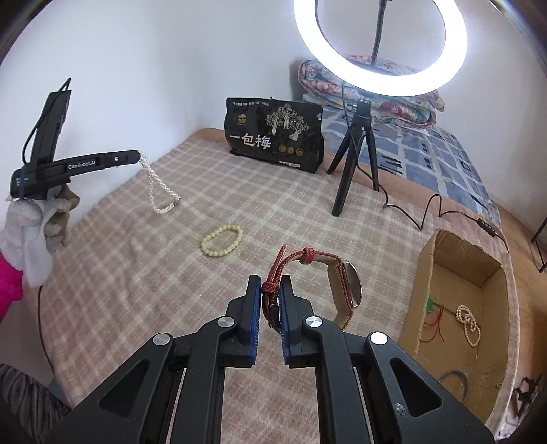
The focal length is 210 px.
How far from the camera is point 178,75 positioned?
0.441 metres

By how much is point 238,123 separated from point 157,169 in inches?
9.39

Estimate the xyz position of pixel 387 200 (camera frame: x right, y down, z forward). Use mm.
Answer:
(237, -53, 372)

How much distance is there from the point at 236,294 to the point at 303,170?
0.308m

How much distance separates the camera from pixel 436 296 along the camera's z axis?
0.719ft

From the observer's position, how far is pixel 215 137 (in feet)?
1.898

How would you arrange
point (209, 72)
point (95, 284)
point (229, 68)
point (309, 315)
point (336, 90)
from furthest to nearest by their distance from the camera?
point (336, 90)
point (229, 68)
point (209, 72)
point (95, 284)
point (309, 315)

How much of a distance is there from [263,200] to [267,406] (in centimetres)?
31.9

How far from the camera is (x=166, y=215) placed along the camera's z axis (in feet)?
1.168

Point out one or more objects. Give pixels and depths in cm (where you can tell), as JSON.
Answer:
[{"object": "black tripod", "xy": [355, 153], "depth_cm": 31.2}, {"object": "black snack bag", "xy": [273, 137], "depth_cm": 42.9}, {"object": "blanket", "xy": [136, 273], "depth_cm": 27.2}, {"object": "wristwatch", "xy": [348, 283], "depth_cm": 11.0}, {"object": "open cardboard box", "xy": [424, 273], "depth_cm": 21.2}, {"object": "pearl strand", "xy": [469, 323]}]

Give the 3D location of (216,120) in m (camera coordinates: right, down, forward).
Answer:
(-0.183, -0.369, 0.650)

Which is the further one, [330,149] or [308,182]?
[330,149]

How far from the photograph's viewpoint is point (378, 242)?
0.304 meters

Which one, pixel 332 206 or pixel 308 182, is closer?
pixel 332 206

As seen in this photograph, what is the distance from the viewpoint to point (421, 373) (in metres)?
0.041

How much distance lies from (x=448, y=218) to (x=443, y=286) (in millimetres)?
196

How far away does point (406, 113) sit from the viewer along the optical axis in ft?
2.418

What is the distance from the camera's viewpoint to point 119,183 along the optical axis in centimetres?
44.3
